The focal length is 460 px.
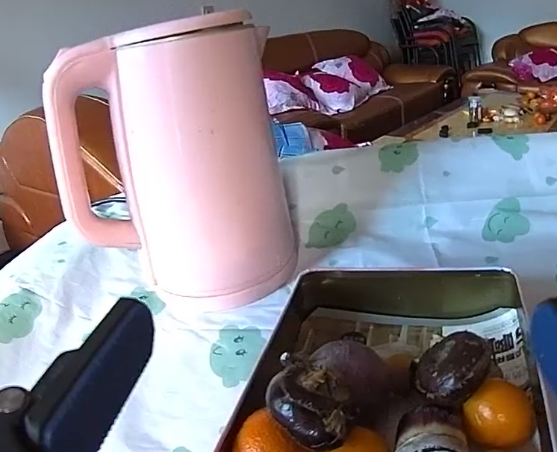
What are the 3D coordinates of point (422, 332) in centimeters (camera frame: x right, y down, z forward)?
(9.9, 7.7, 30.4)

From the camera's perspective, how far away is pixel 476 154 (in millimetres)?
461

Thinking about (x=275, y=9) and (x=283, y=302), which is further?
(x=275, y=9)

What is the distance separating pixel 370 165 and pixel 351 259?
12.8cm

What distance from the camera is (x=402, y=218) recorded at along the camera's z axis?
1.472ft

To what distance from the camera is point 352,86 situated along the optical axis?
2855 mm

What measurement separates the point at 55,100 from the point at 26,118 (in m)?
1.260

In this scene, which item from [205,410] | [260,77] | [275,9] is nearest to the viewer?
[205,410]

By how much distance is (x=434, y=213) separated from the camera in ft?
1.450

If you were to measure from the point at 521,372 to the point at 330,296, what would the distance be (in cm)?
14.6

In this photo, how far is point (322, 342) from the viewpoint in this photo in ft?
1.024

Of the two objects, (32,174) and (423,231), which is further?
(32,174)

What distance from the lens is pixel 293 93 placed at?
2.461m

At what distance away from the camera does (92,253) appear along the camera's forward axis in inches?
17.38

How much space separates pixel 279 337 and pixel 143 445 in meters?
0.110

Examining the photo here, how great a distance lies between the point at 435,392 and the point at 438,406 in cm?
1.2

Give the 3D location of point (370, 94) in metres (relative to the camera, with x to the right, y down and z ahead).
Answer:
(0.615, -0.886, 2.945)

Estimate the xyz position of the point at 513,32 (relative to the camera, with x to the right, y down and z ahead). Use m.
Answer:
(2.220, -1.827, 3.654)

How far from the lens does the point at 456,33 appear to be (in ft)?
11.993

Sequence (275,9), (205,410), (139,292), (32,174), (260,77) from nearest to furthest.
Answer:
1. (205,410)
2. (260,77)
3. (139,292)
4. (32,174)
5. (275,9)

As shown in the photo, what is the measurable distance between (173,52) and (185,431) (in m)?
0.249

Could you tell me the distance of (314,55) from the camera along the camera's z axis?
3137 millimetres

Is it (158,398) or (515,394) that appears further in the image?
(158,398)
